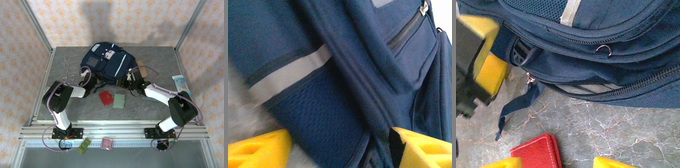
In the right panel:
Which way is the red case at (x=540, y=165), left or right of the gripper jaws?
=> Hmm, left.
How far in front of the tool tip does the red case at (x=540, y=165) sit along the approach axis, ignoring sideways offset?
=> Still 4 in.
